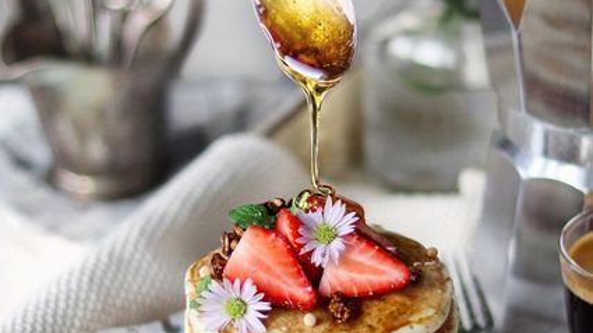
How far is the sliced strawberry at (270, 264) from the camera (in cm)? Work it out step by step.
Edge pixels: (229, 256), (316, 303)
Actual size ≈ 3.8 cm
Size in pixels = √((316 − 229)² + (303 − 256)²) = 99 px
Focal length ≈ 1710 px
Distance from the camera = focal length × actual size / size in pixels = 1710 × 3.8 / 99 = 65.6 cm
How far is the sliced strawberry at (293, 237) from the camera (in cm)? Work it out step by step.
Edge pixels: (278, 212), (321, 275)
Actual size ≈ 3.0 cm
Size in pixels = √((321 − 278)² + (275 − 212)²) = 76 px
Distance from the camera = focal length × actual size / size in pixels = 1710 × 3.0 / 76 = 67.5 cm
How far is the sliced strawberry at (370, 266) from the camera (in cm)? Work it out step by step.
Edge pixels: (321, 275), (411, 275)
Actual size ≈ 3.5 cm
Size in pixels = 411 − 321 = 90 px
Distance from the camera = focal length × actual size / size in pixels = 1710 × 3.5 / 90 = 66.5 cm
